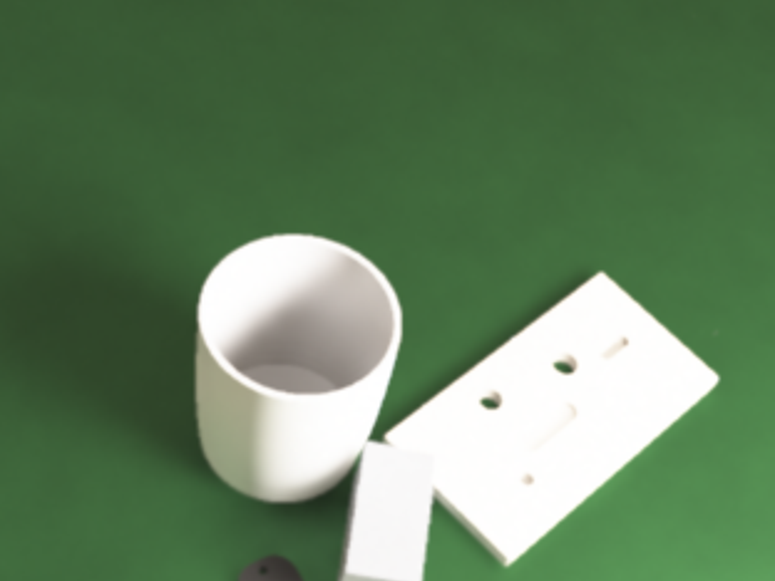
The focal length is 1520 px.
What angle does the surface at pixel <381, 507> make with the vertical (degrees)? 90
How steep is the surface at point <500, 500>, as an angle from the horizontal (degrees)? 0
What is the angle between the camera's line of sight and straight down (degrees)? 37
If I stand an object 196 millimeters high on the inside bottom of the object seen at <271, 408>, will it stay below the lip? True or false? false
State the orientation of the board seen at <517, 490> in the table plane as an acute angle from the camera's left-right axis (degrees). 43
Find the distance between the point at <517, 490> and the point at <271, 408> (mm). 142
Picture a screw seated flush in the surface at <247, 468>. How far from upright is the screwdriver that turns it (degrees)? 86
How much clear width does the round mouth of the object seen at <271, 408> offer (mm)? 78
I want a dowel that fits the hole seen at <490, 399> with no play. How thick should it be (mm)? 13
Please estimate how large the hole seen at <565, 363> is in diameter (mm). 14
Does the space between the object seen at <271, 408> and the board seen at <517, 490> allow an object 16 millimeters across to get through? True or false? false
